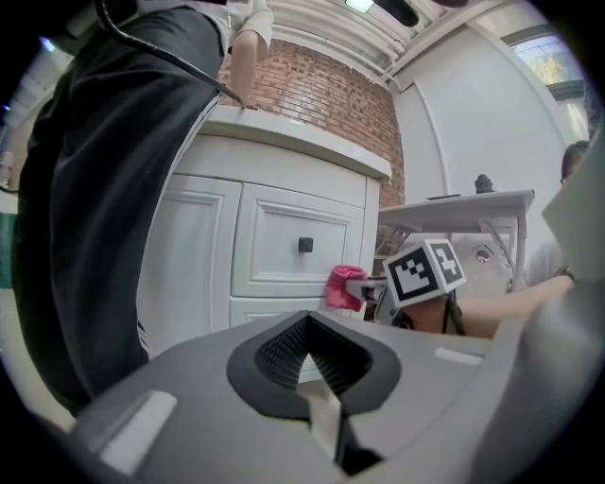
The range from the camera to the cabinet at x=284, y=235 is 289 mm.
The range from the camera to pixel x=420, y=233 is 941 mm.
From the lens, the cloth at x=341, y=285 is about 289 mm away.
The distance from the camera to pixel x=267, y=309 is 280 mm.
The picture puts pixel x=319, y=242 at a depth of 315 mm.
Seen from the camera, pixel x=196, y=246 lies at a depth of 233 mm.
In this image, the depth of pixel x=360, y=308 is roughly 267 mm.
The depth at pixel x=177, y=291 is 219 mm.
